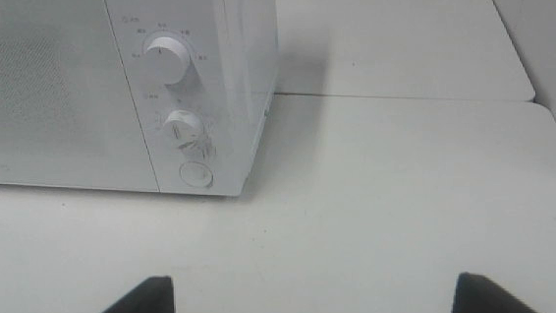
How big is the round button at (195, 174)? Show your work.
Real span: about 3.6 cm
Edges: (180, 174), (212, 174)
Span in the image = 212 - 180 = 32 px
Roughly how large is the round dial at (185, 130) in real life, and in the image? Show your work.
Real span: about 3.2 cm
Edges: (170, 115), (195, 140)
Span in the image = sqrt((195 - 170)^2 + (140 - 115)^2) = 35 px
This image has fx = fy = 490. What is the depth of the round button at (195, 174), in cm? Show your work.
Distance = focal length * real span / span in the image = 490 * 3.6 / 32 = 55.1 cm
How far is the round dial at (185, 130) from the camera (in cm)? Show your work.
Distance = focal length * real span / span in the image = 490 * 3.2 / 35 = 44.8 cm
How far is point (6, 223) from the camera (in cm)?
54.3
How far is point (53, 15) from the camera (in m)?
0.42
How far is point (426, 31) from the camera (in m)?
0.89
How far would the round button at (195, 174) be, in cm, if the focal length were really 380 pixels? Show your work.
Distance = focal length * real span / span in the image = 380 * 3.6 / 32 = 42.8 cm
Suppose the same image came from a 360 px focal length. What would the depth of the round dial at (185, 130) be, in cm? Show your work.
Distance = focal length * real span / span in the image = 360 * 3.2 / 35 = 32.9 cm
